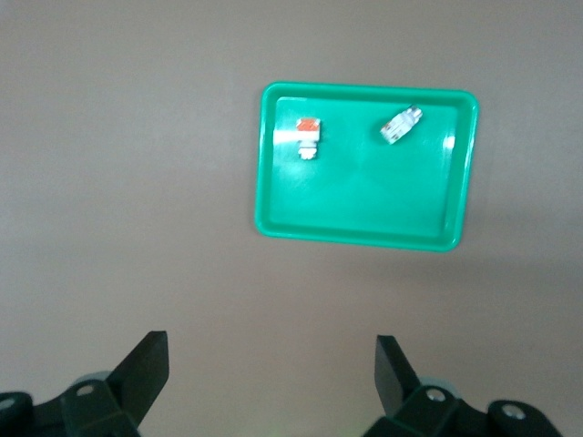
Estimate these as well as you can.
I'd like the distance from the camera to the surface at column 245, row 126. 597 millimetres
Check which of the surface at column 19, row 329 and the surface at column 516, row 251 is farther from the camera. the surface at column 19, row 329
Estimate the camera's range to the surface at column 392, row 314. 619 millimetres
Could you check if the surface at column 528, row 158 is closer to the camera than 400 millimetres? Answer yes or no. no
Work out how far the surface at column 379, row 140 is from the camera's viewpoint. 578 millimetres
